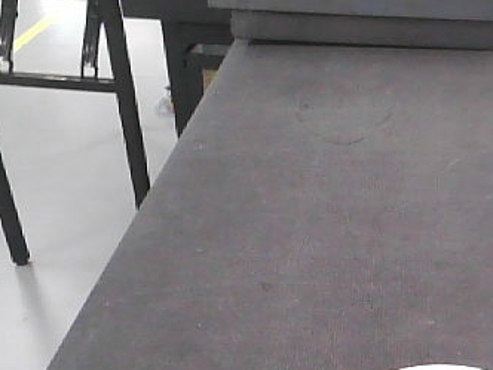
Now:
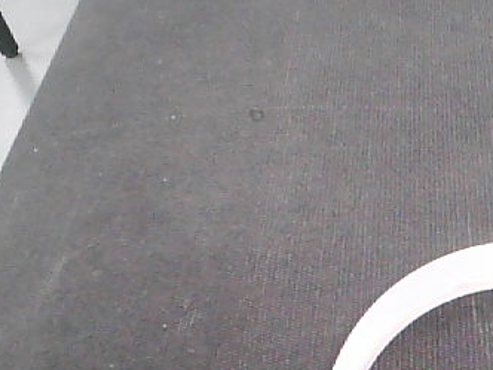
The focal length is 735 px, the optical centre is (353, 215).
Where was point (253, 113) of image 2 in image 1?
[263, 285]
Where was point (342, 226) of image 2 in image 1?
[322, 359]
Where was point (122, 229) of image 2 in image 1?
[168, 355]
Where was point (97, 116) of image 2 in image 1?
[152, 283]
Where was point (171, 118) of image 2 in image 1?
[205, 286]
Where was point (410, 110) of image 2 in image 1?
[373, 288]
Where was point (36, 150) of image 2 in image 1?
[107, 303]
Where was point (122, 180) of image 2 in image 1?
[169, 324]
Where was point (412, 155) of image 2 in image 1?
[373, 316]
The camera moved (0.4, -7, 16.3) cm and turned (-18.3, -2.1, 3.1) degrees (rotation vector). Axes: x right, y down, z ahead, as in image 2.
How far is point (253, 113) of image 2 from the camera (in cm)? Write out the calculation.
Match in image 1: (263, 285)
Lens distortion: small
Without the rotation = (263, 285) rotated by (18.3, 2.1, -3.1) degrees = (286, 52)
Disparity in y = 52 - 113 = -61 px
Pixels from centre = 52 - 215 = -163 px
Depth = (focal length · move down - pixels from centre · move ahead) / disparity = (735 · (-7) - (-163) · 16.3) / (-61) = (-5145 - (-2656.9)) / (-61) = -2488.1 / (-61) = 40.8 cm
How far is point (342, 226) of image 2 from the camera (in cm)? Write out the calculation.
Match in image 1: (322, 359)
Lens distortion: small
Without the rotation = (322, 359) rotated by (18.3, 2.1, -3.1) degrees = (351, 123)
Disparity in y = 123 - 226 = -103 px
Pixels from centre = 123 - 215 = -92 px
Depth = (focal length · move down - pixels from centre · move ahead) / disparity = (735 · (-7) - (-92) · 16.3) / (-103) = (-5145 - (-1499.6)) / (-103) = -3645.4 / (-103) = 35.4 cm
